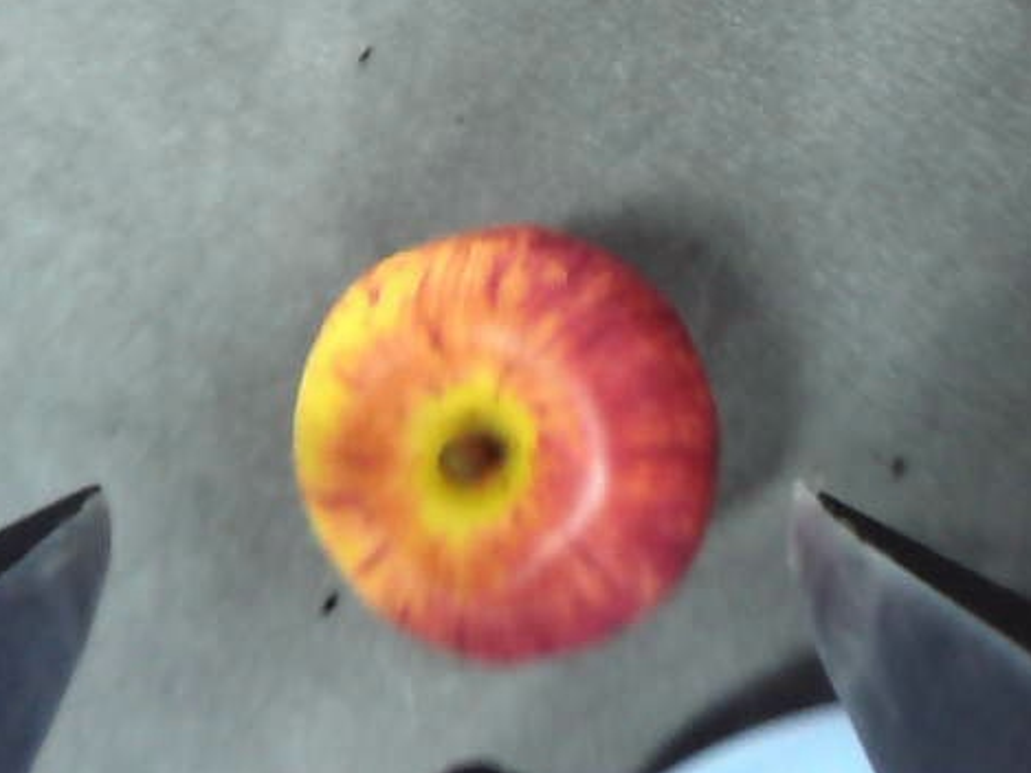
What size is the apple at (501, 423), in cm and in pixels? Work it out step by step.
Actual span ≈ 6.5 cm
Endpoints: (454, 235), (558, 650)
Apparent span = sqrt((558 - 454)^2 + (650 - 235)^2) = 428 px
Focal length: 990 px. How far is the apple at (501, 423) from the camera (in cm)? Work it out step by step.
Depth = focal length * actual span / apparent span = 990 * 6.5 / 428 = 15.0 cm
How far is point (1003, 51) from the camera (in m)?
0.20
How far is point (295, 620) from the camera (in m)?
0.21
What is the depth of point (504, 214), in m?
0.21
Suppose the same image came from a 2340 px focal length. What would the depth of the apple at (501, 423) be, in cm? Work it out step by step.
Depth = focal length * actual span / apparent span = 2340 * 6.5 / 428 = 35.5 cm
